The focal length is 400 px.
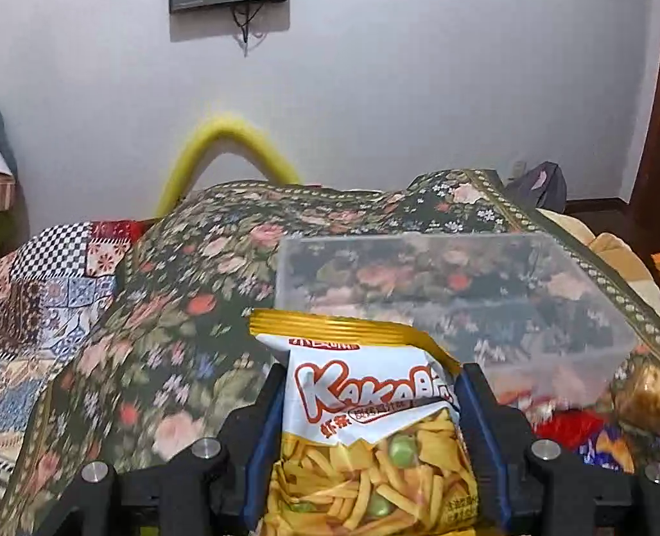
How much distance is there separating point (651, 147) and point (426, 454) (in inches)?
91.49

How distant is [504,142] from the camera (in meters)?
1.555

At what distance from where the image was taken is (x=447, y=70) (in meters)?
1.341

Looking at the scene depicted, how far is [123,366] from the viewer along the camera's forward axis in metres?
0.313

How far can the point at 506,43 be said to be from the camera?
1296 mm

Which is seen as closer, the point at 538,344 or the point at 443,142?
the point at 538,344

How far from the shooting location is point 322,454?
0.087m

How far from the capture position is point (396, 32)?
1.231 m

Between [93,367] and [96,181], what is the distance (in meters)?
1.238

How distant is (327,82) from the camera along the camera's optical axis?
1.300m

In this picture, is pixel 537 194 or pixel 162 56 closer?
pixel 162 56

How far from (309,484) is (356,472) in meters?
0.011

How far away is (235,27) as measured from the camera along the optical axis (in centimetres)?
113.1

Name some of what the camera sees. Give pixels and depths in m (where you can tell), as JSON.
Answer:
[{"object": "clear plastic bin", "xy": [442, 294]}, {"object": "golden snack pack", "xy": [659, 405], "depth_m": 0.203}, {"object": "yellow-and-white Kaka snack bag", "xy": [371, 448], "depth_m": 0.087}]

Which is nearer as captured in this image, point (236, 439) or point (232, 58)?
point (236, 439)

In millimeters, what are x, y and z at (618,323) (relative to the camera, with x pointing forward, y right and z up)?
(237, 215, -42)

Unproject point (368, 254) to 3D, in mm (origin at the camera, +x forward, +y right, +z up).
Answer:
(340, 33, 12)

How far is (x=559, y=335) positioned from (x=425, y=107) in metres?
1.299
